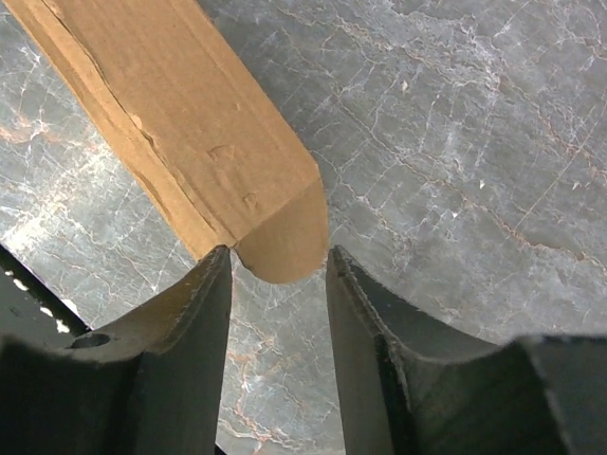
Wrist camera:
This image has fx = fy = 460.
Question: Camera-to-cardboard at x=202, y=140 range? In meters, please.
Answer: Somewhere near 0.15 m.

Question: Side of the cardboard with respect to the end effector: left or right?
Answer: Looks like left.

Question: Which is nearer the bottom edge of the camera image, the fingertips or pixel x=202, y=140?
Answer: The fingertips are nearer the bottom of the camera image than pixel x=202, y=140.

